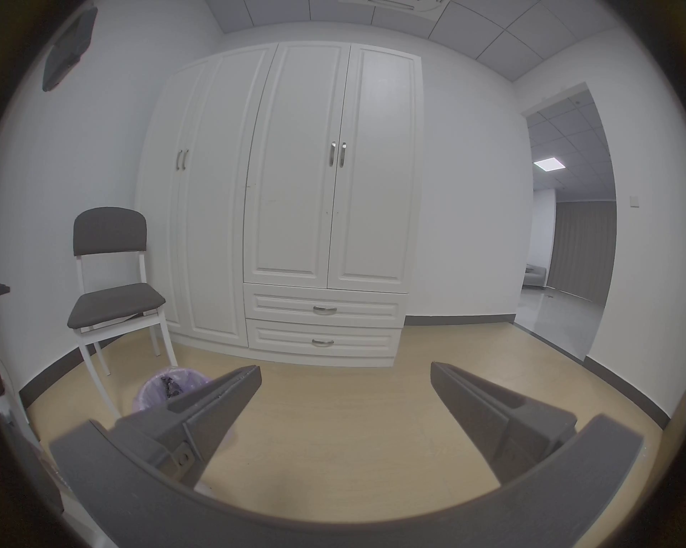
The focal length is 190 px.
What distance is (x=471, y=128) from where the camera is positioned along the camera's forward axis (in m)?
1.176

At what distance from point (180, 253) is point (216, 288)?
28.0 cm

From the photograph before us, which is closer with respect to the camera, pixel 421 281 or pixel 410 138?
pixel 410 138

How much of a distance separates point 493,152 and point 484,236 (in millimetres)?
813

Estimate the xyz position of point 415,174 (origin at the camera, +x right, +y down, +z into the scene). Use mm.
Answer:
(334, -458, 759)

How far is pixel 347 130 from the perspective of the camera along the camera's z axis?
70.2cm

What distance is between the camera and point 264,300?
83.8 centimetres

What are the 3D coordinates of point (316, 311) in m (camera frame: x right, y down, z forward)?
(-0.125, 0.176, 0.860)

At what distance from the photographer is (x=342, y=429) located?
1.880ft

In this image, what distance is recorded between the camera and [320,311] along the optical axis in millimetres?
859

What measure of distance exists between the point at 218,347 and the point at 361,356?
2.644 ft

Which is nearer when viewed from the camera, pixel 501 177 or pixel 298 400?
pixel 298 400

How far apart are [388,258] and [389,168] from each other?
408 millimetres

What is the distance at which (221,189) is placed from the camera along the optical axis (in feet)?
2.359

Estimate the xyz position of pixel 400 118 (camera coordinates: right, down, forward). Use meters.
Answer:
(0.272, -0.731, 0.697)

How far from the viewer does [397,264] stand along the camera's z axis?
2.765 ft

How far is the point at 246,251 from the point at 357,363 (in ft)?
2.626

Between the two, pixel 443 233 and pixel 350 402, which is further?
pixel 443 233

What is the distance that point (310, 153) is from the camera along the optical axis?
2.352ft

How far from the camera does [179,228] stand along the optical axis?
73.6cm

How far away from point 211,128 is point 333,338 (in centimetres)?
122.8
